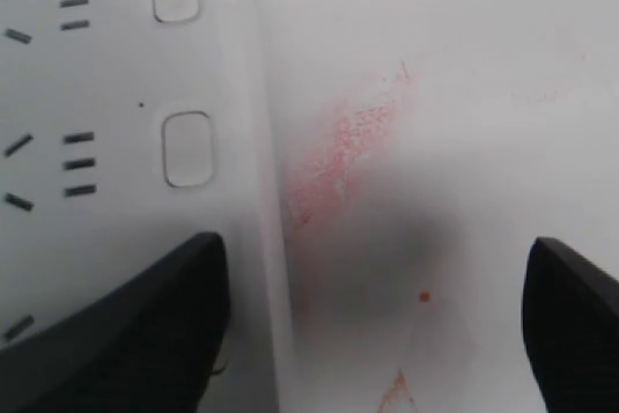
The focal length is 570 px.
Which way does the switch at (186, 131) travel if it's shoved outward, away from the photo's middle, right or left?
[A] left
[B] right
[A] left

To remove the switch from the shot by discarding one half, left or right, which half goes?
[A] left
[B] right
[A] left

